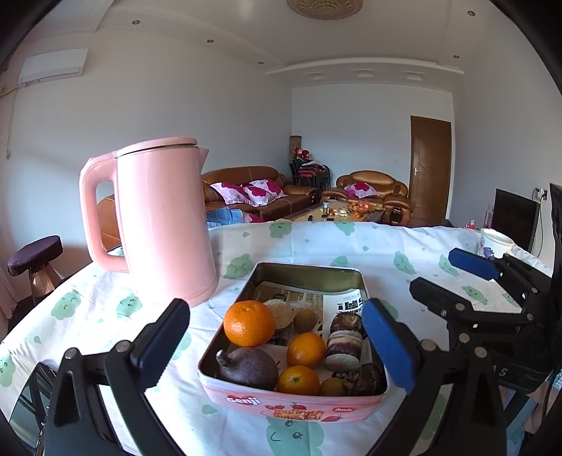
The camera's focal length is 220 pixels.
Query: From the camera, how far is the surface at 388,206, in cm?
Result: 293.6 cm
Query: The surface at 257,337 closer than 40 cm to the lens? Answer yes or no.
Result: Yes
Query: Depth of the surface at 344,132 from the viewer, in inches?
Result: 151.5 in
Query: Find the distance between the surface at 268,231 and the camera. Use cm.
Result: 41.9 cm
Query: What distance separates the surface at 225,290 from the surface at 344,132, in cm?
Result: 446.2 cm
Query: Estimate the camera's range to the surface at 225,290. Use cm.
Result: 32.4 cm
